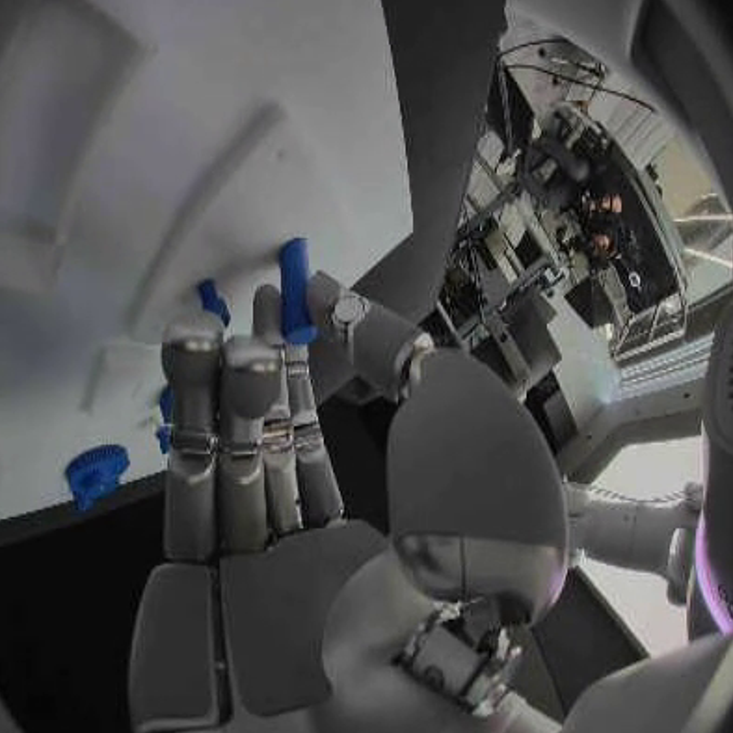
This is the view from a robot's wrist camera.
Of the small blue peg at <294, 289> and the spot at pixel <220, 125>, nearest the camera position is the spot at pixel <220, 125>.
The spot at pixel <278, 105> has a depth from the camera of 7 cm.
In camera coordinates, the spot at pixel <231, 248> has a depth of 10 cm.
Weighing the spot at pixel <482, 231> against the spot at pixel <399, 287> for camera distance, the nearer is the spot at pixel <399, 287>.
